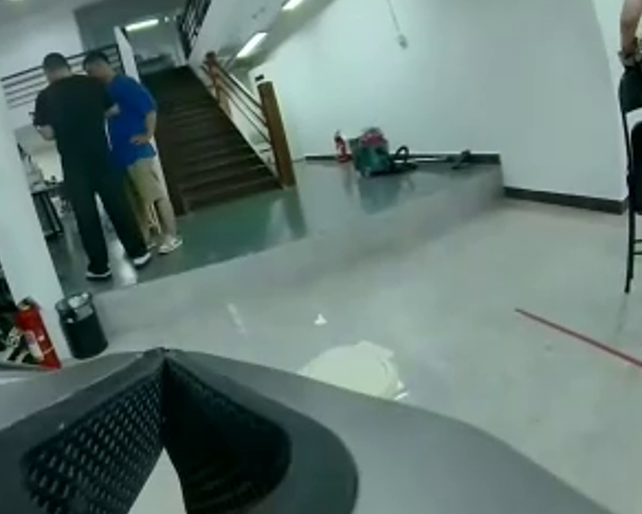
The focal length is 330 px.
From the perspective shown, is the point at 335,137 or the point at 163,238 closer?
the point at 163,238

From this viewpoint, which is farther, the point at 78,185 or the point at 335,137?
the point at 335,137

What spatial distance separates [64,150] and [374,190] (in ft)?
8.237

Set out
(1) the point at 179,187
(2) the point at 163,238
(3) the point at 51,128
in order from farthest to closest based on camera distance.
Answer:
(1) the point at 179,187, (2) the point at 163,238, (3) the point at 51,128

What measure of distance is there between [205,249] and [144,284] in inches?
21.96

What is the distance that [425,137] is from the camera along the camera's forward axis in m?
3.603

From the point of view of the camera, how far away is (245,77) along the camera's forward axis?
245.09 inches

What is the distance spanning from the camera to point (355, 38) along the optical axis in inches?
148.38

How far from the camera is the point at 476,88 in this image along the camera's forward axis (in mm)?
2843

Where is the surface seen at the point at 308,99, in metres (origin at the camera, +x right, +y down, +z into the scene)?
(-0.066, -2.519, 5.219)

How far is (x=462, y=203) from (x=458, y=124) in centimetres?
90.7

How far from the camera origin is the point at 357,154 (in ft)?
12.062

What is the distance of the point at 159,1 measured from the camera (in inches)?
206.84

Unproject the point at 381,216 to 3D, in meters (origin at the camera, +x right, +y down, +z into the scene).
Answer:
(0.419, -0.270, 2.431)

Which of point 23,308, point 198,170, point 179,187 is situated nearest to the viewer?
point 23,308

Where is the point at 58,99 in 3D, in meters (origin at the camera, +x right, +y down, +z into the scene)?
(-1.473, -0.914, 1.371)

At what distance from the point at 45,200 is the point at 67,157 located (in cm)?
303.9

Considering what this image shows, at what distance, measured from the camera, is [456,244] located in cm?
240.3

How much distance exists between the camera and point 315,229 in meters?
2.324

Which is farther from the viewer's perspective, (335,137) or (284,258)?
(335,137)

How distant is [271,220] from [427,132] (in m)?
2.003

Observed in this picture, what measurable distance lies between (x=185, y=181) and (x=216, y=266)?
7.626ft

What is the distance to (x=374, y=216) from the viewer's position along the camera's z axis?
94.60 inches
